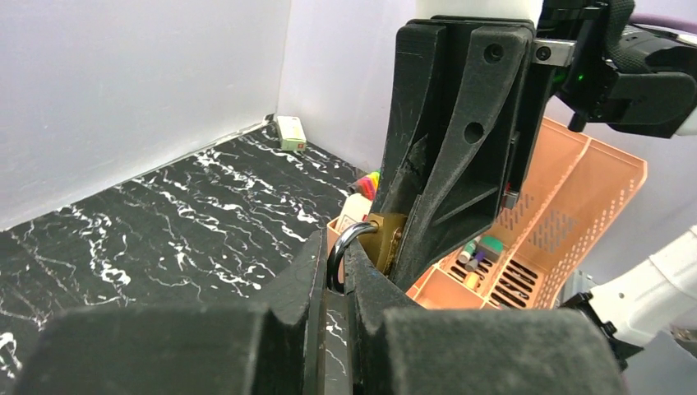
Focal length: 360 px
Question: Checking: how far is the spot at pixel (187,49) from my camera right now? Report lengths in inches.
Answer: 25.9 inches from the camera.

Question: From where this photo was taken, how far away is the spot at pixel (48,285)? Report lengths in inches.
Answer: The camera is 18.1 inches from the spot at pixel (48,285).

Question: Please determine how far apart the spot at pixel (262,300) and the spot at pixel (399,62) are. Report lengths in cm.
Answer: Just about 13.5 centimetres.

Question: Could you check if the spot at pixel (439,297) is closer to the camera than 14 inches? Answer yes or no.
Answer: No.

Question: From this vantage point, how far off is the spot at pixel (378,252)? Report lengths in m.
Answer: About 0.153 metres.

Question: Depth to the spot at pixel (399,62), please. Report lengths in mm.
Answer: It's roughly 170 millimetres from the lens.

